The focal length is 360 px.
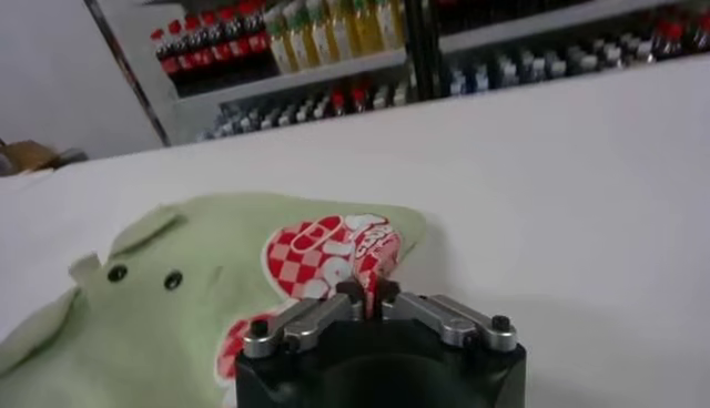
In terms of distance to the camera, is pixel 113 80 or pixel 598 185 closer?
pixel 598 185

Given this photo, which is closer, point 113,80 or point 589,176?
point 589,176

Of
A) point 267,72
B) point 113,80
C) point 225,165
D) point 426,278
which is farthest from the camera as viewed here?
point 113,80

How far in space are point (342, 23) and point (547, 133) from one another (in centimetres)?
94.0

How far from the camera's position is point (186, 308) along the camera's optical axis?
0.277 meters

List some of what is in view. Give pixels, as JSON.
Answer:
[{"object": "fabric", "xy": [334, 254]}]

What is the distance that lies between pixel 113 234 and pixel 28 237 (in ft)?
0.444

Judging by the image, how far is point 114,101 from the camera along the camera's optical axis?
2.080 meters

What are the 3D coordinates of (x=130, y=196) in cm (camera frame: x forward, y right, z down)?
(47.5, -30.1, -1.2)

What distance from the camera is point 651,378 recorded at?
16.7 centimetres

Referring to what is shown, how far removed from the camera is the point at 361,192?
1.154ft

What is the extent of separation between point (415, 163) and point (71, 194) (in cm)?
50.8

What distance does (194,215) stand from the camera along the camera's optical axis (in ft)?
1.274

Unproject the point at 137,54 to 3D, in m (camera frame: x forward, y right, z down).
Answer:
(1.299, -0.801, -0.543)

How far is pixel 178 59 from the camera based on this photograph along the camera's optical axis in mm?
1266

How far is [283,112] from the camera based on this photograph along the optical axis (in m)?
1.414

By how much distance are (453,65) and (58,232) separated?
1.237m

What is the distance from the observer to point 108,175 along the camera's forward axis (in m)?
0.568
